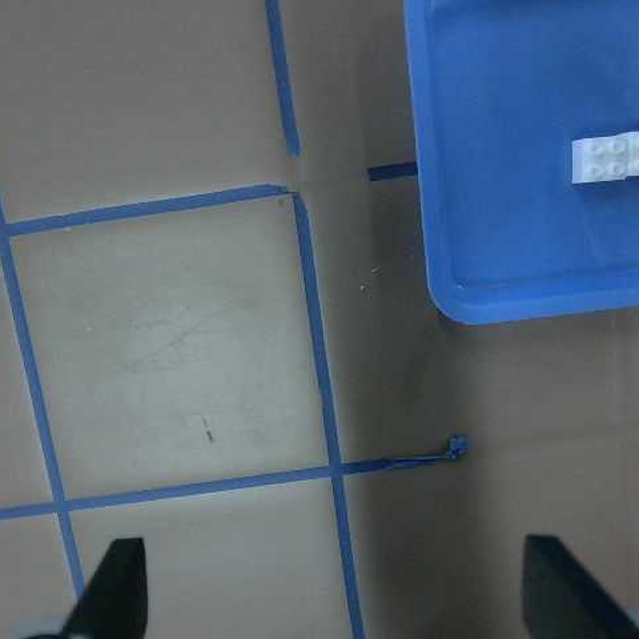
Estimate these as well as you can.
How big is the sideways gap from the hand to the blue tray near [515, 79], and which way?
15.9 centimeters to the right
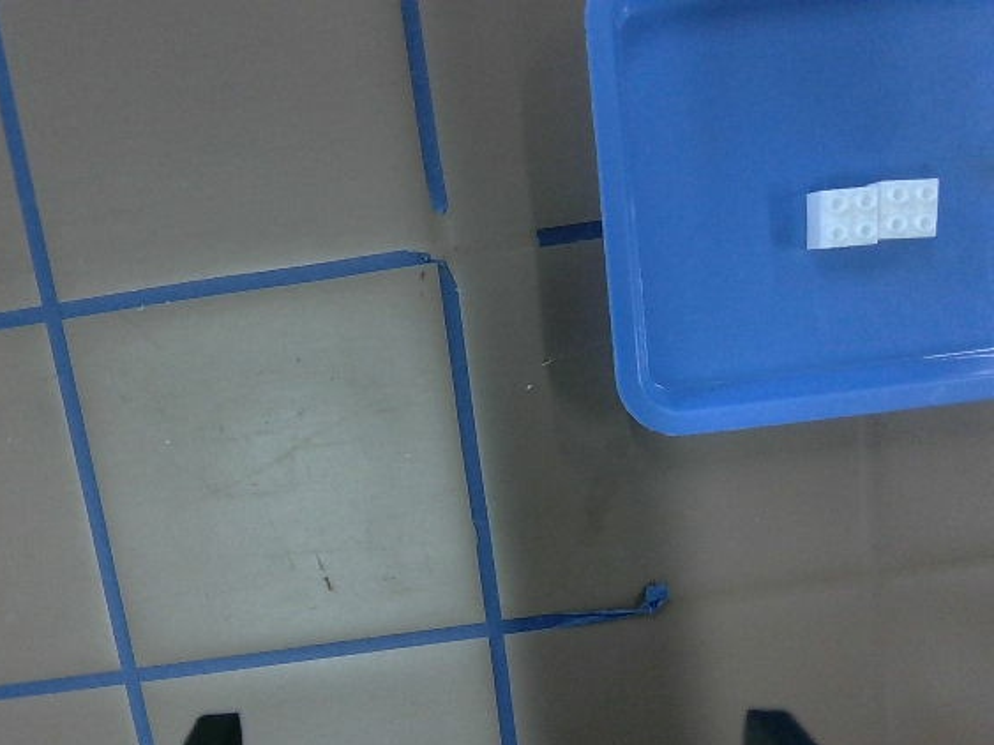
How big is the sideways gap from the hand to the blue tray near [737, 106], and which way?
16.2 centimeters to the right
